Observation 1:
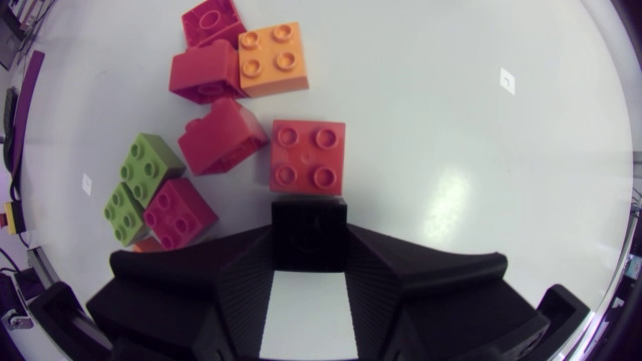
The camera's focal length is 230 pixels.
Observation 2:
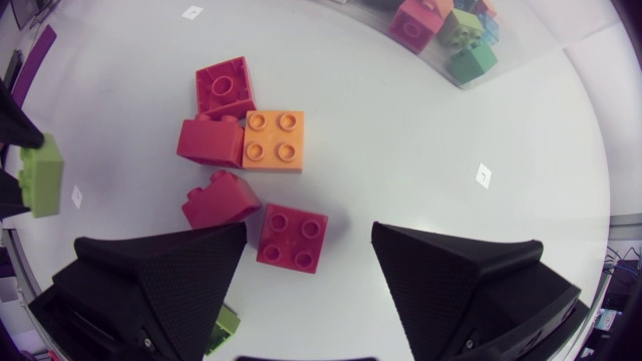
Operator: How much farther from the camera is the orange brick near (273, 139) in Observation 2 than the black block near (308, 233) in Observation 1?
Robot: 2.4cm
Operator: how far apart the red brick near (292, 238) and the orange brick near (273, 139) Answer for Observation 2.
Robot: 5.1cm
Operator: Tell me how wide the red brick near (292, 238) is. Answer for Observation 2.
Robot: 3.2cm
